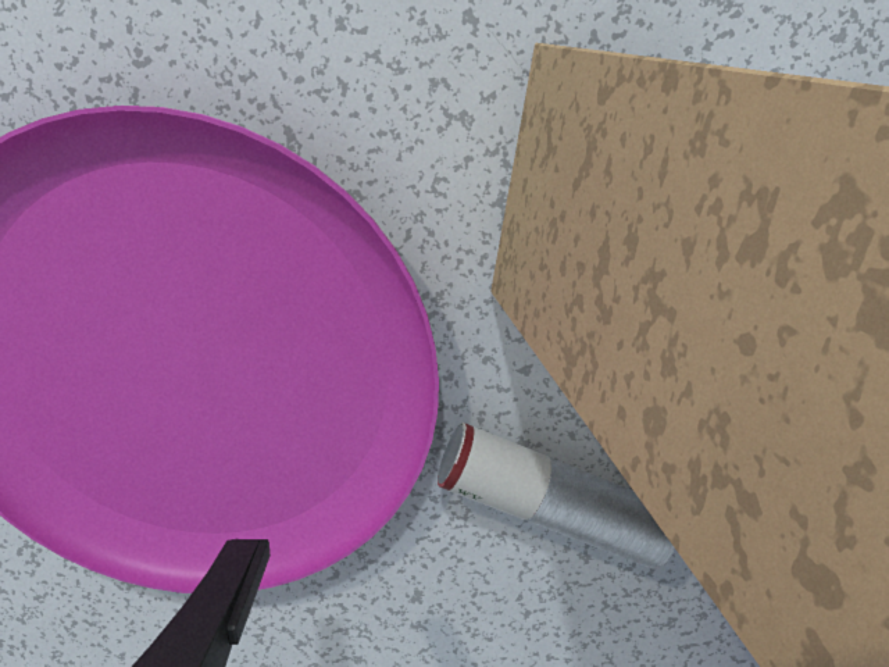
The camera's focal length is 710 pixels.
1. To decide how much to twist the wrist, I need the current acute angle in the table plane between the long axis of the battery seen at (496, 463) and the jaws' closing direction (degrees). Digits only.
23
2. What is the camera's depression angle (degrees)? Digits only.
67
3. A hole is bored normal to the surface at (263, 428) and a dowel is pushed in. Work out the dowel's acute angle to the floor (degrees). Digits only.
90
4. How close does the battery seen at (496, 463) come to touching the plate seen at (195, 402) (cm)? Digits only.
0.6
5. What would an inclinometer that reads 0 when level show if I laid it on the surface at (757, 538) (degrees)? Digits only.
78
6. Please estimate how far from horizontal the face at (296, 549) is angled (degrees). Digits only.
31
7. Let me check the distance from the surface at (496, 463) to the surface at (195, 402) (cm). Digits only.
8.3
